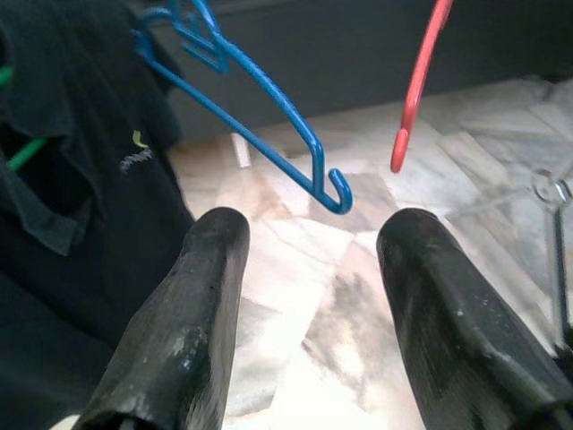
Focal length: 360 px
Measure how far point (518, 230) and point (27, 133) are from each other. In mm, please. That's roughly 1176 millimeters.
Is point (276, 295) nearer than 380 millimeters to the camera or not? Write 1 for yes and 0 for no. 0
please estimate depth for point (57, 248)
In mm, please. Estimated at 277 millimeters.
